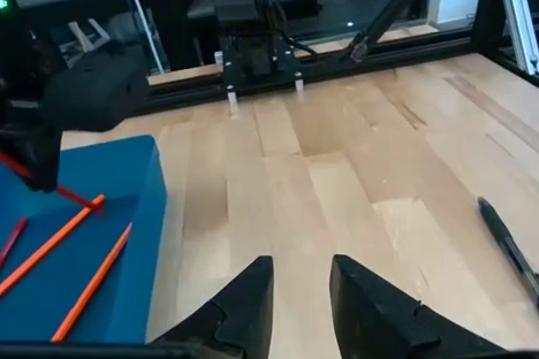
Would someone who claims the red pencil located at [2, 254] lies right of the image centre be mistaken? -> yes
To centre the orange pencil located at [95, 283] by extending the frame, which side should I extend, left or right? -> left
To come at the red pencil located at [2, 254] from its side facing away from the gripper, should you approach it from its left or right, in the camera's view? -> left
Trimming one side off the image so that the orange pencil located at [95, 283] stays in, which side goes, the left or right? -> right
